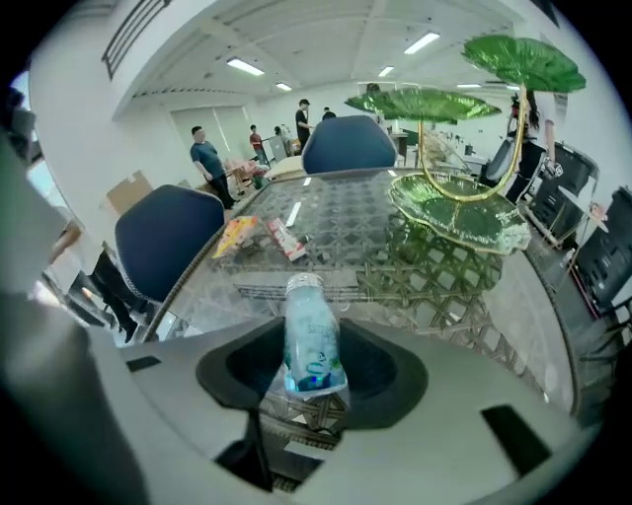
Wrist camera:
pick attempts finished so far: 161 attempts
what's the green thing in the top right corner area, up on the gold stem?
it's the top tier of a green leaf-shaped tray stand.
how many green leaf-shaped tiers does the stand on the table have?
the stand has three green leaf-shaped tiers.
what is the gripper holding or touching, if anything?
a small clear bottle with a pale cap
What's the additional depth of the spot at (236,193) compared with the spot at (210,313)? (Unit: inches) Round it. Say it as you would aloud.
One hundred thirty-four inches
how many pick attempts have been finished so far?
161 attempts have been finished so far.
